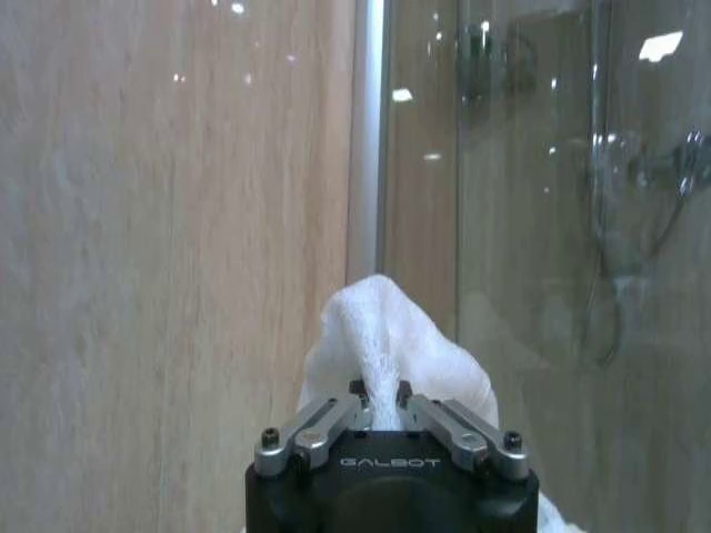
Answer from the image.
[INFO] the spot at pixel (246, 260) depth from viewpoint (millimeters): 320
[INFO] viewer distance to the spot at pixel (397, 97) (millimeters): 506
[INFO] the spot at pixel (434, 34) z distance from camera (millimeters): 490
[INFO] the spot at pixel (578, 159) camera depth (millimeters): 482
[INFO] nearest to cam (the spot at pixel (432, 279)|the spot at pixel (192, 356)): spot at pixel (192, 356)
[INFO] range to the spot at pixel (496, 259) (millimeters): 484
